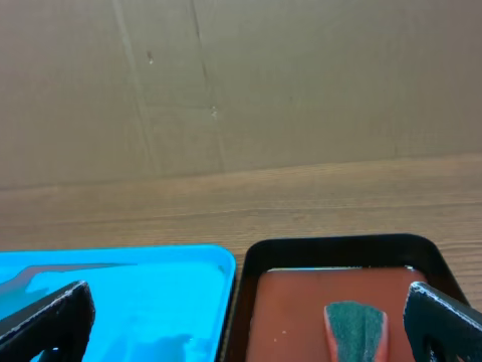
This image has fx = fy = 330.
Q: What lateral offset separates the sponge seen at 355,321 from the gripper's fingertips in millimeters?
A: 88 mm to the right, approximately.
Q: Would the hand remain short of the sponge seen at 355,321 following a 95 mm forward move along its axis?
A: Yep
